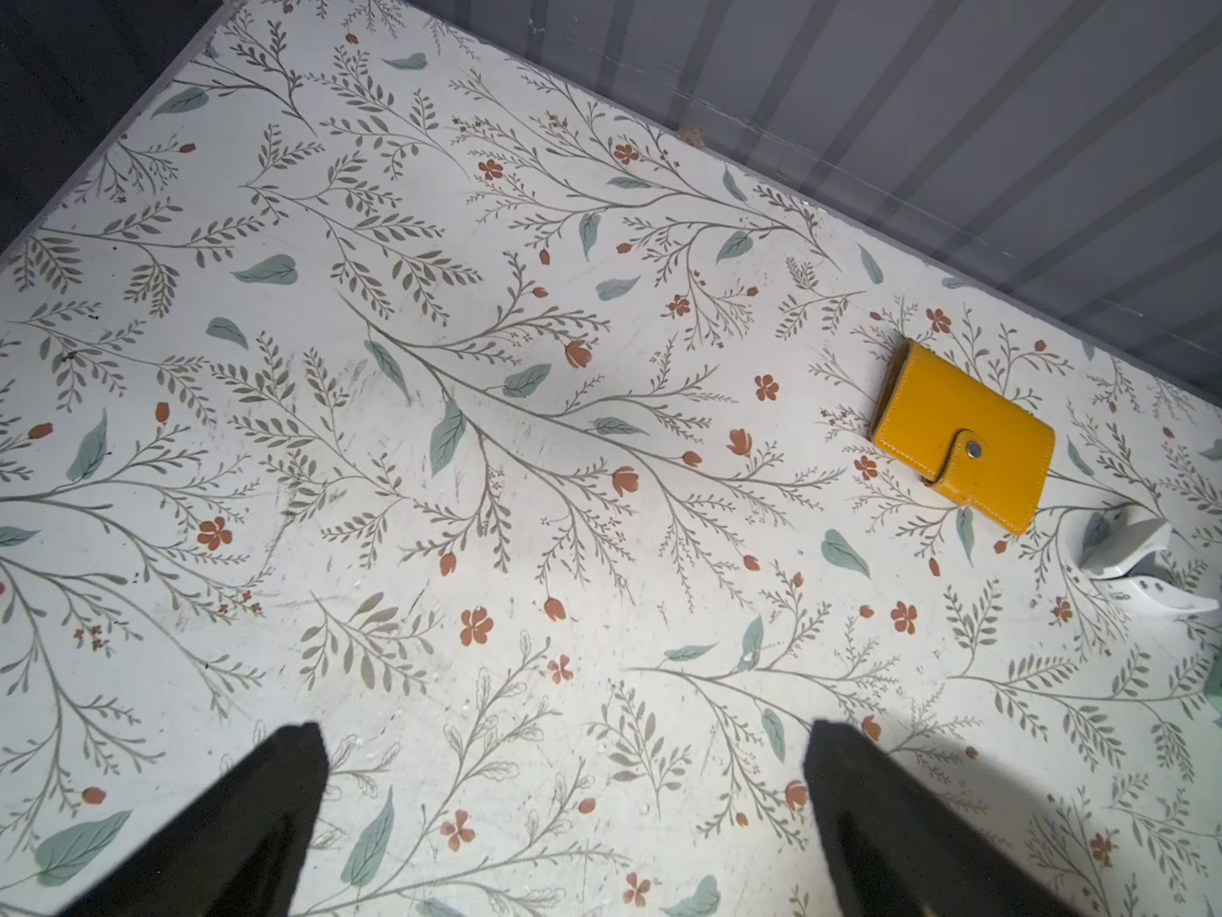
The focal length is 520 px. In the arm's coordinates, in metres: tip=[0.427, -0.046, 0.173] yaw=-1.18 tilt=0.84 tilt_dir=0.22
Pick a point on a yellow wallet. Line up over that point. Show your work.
Yellow wallet: at (979, 447)
Spot straight below the gripper: (497, 695)
Gap right in the picture ≈ 0.277 m
Gap up in the picture ≈ 0.123 m
Picture right, in the arm's axes = (cos(yaw), sin(yaw)) = (cos(-1.18), sin(-1.18)) = (0.381, -0.925)
Picture up, in the arm's axes = (-sin(yaw), cos(yaw)) = (0.925, 0.381)
Move = gap right × picture right + gap up × picture up = 0.277 × (0.381, -0.925) + 0.123 × (0.925, 0.381) = (0.219, -0.209) m
Goal = tip + move = (0.427, -0.046) + (0.219, -0.209) = (0.646, -0.255) m
Distance to move = √(0.219² + (-0.209)²) = 0.303 m
Lined up before moving (within 0.02 m)? 0.303 ≥ 0.02, so no
